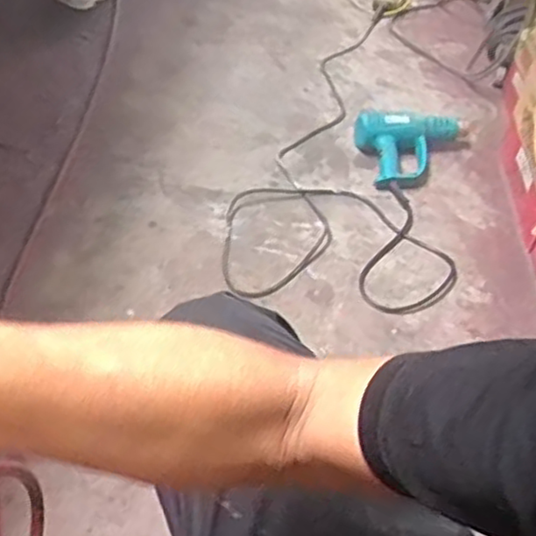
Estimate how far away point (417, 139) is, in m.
1.348
